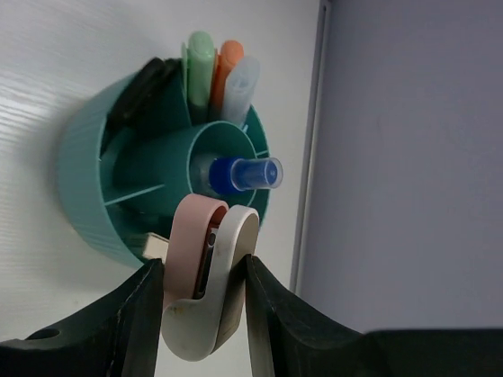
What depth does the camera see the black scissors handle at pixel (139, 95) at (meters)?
0.200
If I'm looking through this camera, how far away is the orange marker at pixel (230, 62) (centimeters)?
20.7
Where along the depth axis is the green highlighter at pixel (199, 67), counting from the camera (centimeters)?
20.6
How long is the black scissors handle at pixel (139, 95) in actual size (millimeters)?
55
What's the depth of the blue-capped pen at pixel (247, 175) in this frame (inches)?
7.8
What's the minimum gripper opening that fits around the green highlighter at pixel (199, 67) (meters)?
0.015
